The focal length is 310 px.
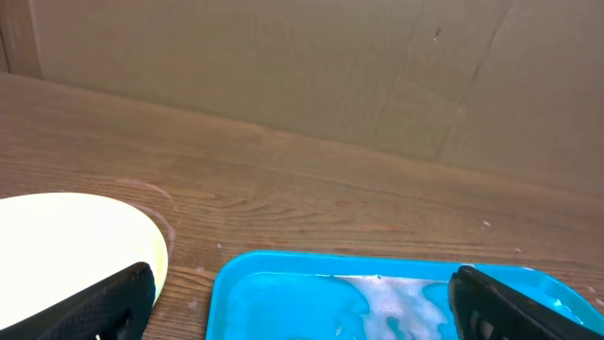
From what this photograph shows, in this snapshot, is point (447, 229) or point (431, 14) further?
point (431, 14)

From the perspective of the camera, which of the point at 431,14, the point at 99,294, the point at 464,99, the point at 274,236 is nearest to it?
the point at 99,294

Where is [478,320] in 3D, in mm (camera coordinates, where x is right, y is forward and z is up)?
(47, 82, -40)

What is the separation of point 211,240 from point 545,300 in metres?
0.387

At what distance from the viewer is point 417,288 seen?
326 millimetres

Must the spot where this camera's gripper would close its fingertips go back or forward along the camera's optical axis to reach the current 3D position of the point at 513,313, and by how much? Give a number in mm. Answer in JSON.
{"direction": "back", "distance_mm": 27}

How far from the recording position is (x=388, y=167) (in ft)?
1.894

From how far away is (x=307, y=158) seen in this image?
1.760 ft

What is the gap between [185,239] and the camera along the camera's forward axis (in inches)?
12.54

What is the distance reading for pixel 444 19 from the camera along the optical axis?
0.528m

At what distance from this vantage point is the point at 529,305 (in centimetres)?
6.8

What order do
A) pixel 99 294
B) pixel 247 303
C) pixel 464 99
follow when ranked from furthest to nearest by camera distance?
pixel 464 99
pixel 247 303
pixel 99 294

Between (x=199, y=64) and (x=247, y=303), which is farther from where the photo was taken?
(x=199, y=64)

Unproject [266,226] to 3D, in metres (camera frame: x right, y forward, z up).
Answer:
(-0.044, 0.364, -0.065)

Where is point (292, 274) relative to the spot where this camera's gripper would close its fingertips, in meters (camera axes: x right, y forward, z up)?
(-0.011, 0.210, -0.069)

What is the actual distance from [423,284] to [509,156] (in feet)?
1.534

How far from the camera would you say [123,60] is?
57.2 cm

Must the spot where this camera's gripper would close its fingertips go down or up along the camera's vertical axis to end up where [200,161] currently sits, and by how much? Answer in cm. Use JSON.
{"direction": "up", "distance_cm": 4.7}

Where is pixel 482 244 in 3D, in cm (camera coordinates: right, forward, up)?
(25.2, 42.8, -10.3)

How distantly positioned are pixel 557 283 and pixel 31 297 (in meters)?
0.527

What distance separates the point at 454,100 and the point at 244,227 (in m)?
0.480

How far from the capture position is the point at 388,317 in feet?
0.939

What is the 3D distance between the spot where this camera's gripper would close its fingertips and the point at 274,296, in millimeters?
203

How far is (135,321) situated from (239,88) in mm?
551

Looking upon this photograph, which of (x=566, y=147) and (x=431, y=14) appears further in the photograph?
(x=566, y=147)

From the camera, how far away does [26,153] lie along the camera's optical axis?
0.381m

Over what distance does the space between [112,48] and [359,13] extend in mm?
452
